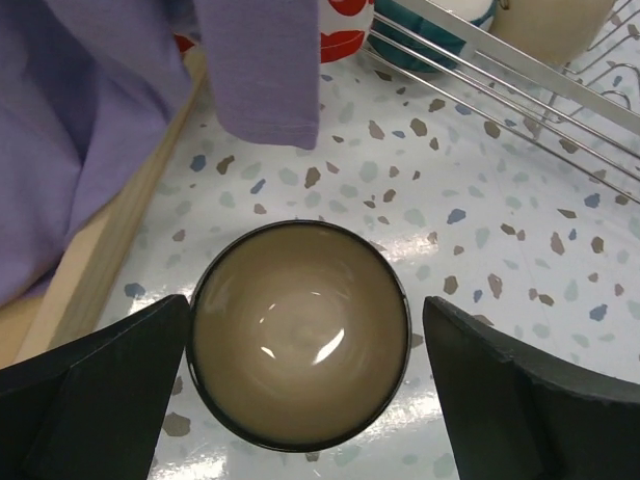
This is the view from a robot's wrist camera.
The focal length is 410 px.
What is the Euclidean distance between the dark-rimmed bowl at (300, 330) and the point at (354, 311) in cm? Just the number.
3.8
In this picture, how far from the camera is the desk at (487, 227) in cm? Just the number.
34.9
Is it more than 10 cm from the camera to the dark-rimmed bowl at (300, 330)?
Yes
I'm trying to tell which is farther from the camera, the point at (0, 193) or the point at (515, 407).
point at (0, 193)
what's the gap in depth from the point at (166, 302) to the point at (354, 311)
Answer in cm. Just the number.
12.3
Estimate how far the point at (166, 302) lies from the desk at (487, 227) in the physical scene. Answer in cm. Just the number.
29.4
